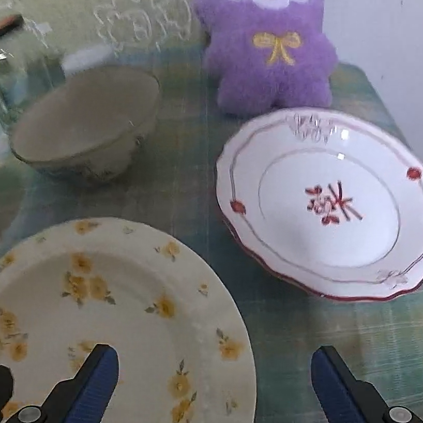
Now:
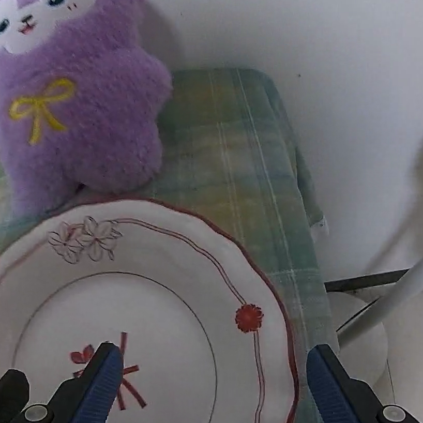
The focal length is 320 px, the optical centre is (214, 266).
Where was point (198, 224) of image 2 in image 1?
[379, 130]
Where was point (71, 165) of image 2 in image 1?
[287, 86]
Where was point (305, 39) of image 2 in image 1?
[392, 53]
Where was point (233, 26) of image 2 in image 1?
[351, 34]
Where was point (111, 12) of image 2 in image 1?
[317, 6]
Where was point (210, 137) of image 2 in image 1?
[350, 98]
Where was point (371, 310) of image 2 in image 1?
hidden
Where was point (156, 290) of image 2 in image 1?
[354, 161]
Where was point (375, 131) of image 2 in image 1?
[422, 126]
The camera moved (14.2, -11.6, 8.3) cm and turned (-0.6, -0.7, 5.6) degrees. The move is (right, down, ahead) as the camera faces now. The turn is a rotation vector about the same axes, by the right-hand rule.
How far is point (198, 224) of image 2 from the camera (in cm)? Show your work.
Match in image 1: (379, 130)
Lens distortion: too large to triangulate
Depth ~ 14.8 cm
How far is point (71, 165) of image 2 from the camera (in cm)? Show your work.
Match in image 1: (287, 86)
Lens distortion: too large to triangulate
Depth ~ 17.4 cm
